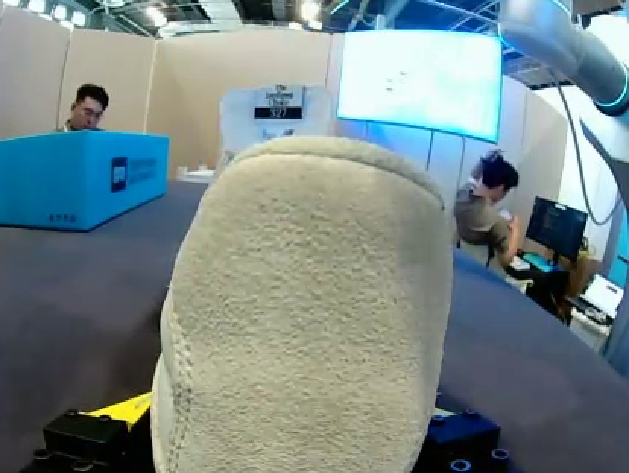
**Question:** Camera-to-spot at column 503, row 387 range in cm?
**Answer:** 18.8 cm

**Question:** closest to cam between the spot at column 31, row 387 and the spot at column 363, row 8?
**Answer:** the spot at column 31, row 387

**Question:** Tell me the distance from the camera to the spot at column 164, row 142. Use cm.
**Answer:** 64.5 cm

